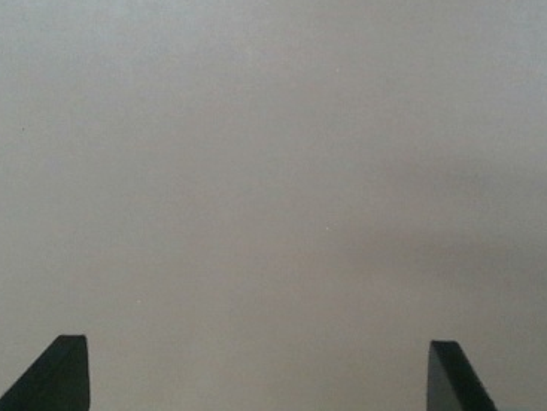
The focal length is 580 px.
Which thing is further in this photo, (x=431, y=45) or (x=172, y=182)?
(x=172, y=182)

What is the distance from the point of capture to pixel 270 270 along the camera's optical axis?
654 mm

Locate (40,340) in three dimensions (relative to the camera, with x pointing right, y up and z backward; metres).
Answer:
(-0.268, -0.154, -0.689)

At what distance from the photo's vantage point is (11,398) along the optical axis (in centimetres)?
12.4

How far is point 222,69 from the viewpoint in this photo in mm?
607

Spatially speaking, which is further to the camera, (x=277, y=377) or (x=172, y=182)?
(x=277, y=377)

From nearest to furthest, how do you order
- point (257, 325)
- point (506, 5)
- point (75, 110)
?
point (506, 5) → point (75, 110) → point (257, 325)

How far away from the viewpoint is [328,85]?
604 mm

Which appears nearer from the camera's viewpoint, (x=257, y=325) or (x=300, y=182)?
(x=300, y=182)

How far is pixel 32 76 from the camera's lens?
62.1 centimetres

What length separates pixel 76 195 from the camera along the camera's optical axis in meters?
0.65

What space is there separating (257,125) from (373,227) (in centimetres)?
16.9

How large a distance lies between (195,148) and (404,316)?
0.30m

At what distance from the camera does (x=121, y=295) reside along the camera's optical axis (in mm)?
671

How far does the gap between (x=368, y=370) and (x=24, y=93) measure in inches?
19.35

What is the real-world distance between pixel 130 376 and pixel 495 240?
0.44m

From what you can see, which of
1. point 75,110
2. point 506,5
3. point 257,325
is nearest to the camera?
point 506,5

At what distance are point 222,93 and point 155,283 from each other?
228 mm

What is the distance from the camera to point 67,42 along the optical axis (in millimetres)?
610

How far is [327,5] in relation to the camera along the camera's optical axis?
585 mm

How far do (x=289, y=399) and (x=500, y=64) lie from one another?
44.3cm

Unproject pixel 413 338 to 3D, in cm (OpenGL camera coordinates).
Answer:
(15.9, -15.0, -66.2)

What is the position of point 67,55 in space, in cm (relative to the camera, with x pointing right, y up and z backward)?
(-22.0, 16.1, -61.3)
